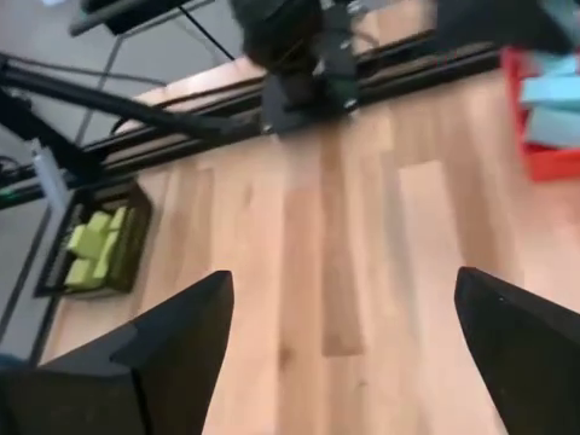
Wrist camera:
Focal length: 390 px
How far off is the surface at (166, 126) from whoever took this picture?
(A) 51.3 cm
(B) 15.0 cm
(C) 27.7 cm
A
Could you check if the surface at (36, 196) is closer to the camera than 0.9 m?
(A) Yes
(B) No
A
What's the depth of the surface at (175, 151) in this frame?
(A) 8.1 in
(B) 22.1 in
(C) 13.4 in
B
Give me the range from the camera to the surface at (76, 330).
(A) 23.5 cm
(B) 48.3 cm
B
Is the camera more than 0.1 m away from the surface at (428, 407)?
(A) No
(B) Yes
B
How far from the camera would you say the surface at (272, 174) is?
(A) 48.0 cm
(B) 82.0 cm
A
